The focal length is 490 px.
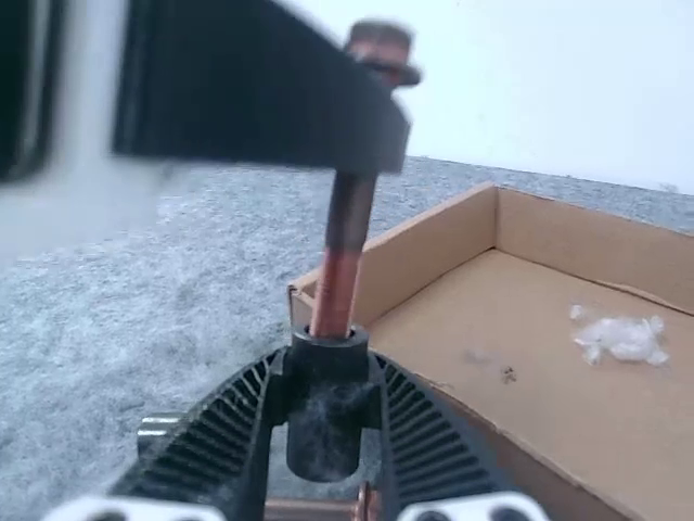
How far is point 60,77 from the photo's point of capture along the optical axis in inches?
1.71

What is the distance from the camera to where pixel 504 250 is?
0.29 meters

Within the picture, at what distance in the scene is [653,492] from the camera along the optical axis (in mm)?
155

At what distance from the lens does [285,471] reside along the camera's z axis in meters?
0.17

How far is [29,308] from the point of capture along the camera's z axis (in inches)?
10.02

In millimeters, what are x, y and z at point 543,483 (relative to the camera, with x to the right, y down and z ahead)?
(47, 56, 123)

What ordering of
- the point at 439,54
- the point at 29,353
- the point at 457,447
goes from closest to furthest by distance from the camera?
the point at 457,447 < the point at 29,353 < the point at 439,54

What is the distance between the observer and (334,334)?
112 millimetres

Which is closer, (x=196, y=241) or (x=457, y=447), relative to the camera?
(x=457, y=447)

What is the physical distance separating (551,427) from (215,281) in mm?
183

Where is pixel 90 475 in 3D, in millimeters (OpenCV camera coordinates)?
(-91, 73, 166)

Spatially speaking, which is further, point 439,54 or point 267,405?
point 439,54

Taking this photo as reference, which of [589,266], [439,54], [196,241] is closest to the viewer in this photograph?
[589,266]

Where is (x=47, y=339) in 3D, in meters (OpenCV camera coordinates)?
(-0.147, 0.037, 0.233)

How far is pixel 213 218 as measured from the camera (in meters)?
0.35

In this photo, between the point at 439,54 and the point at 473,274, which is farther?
the point at 439,54

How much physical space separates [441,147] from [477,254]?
0.19m

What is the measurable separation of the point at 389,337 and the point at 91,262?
0.638 feet

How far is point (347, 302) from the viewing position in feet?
0.36

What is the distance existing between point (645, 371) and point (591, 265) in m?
0.07

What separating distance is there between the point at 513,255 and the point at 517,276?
2.3cm

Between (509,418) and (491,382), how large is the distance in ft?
0.06

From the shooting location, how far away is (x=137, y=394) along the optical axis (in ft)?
0.65
